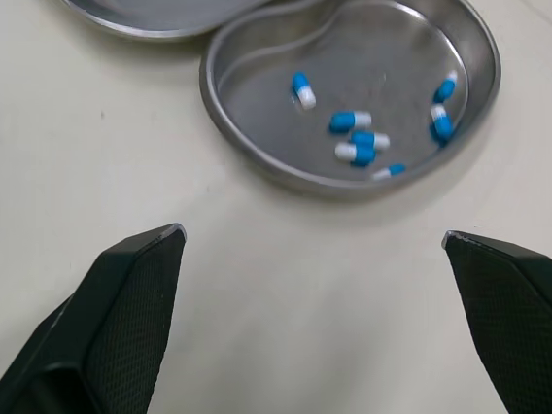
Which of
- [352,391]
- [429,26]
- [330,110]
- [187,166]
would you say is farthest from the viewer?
[429,26]

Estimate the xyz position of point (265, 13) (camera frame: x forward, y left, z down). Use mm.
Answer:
(190, 5, -97)

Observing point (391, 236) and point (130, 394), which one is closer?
point (130, 394)

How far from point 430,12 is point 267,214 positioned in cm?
17.8

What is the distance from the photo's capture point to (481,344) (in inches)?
3.25

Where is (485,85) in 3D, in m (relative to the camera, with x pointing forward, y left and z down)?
(0.218, -0.123, -0.072)

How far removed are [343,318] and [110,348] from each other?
111 mm

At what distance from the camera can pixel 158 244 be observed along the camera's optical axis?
0.275ft

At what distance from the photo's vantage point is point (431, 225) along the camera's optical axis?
184mm

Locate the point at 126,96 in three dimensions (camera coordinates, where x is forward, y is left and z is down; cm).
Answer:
(18.0, 7.0, -5.2)

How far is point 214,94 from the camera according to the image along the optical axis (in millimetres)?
162

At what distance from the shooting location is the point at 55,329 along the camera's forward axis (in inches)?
2.32

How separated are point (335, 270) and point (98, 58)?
151mm

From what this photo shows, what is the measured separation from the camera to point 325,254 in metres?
0.167

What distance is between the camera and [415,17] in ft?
0.788

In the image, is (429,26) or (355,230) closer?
(355,230)

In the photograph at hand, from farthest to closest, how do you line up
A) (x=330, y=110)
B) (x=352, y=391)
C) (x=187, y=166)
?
(x=330, y=110), (x=187, y=166), (x=352, y=391)

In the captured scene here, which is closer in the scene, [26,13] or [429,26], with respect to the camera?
[26,13]

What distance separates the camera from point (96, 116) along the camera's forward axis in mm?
173

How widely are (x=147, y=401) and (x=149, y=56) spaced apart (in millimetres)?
168

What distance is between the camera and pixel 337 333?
151 millimetres

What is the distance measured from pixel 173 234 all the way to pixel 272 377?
0.251 feet

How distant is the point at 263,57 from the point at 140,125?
73mm
